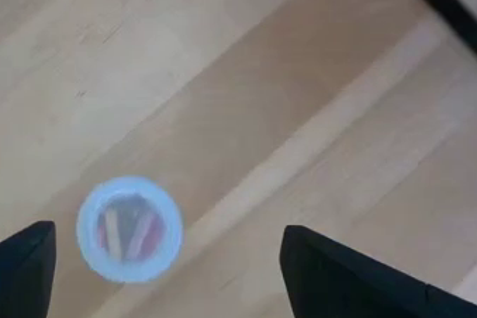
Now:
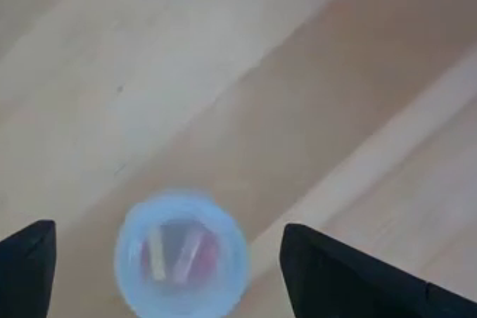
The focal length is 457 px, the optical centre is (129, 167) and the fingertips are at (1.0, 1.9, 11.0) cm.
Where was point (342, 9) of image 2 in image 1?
[270, 29]
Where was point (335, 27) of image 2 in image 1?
[264, 44]
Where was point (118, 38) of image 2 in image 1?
[81, 50]
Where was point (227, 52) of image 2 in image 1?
[174, 64]
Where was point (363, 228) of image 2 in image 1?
[285, 213]
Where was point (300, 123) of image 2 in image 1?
[233, 124]
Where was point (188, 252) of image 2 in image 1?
[140, 232]
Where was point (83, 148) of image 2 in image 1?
[50, 144]
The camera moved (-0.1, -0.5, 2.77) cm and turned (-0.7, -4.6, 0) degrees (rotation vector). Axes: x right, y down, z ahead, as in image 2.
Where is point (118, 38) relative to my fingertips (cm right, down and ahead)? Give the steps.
Same point in image 1: (81, 50)
Lens distortion: small
Without the rotation = (81, 50) rotated by (0.7, 4.6, 0) degrees = (118, 45)
Shift in y = 45 - 38 = 7 px, too small to triangulate
Depth by eye ≈ 17.2 cm
Right of the camera = (x - centre x) · depth / focal length = (118 - 129) · 17.2 / 457 = -0.4 cm
Down from the camera = (y - centre y) · depth / focal length = (38 - 167) · 17.2 / 457 = -4.9 cm
Offset = (right, down, depth) - fingertips = (-0.4, -4.9, 17.2) - (1.0, 1.9, 11.0) = (-1.4, -6.8, 6.2) cm
Between the fingers? no
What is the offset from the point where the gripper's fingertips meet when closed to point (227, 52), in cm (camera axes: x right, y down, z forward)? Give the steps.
Same point in image 1: (174, 64)
Lens distortion: small, but the point shifts too little to triangulate reliably
Depth by eye ≈ 16.9 cm
Right of the camera = (x - centre x) · depth / focal length = (227 - 129) · 16.9 / 457 = 3.6 cm
Down from the camera = (y - centre y) · depth / focal length = (52 - 167) · 16.9 / 457 = -4.3 cm
Offset = (right, down, depth) - fingertips = (3.6, -4.3, 16.9) - (1.0, 1.9, 11.0) = (2.6, -6.2, 5.9) cm
Between the fingers? no
